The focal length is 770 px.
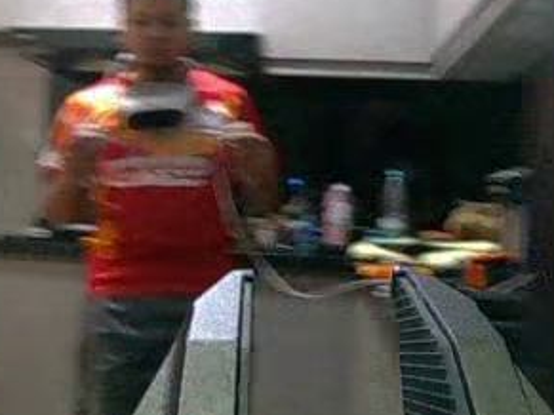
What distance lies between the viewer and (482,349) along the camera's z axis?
0.09m

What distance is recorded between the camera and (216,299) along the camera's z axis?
0.10 meters

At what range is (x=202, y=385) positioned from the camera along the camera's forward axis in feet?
0.27

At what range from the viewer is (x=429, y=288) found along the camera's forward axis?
109 millimetres
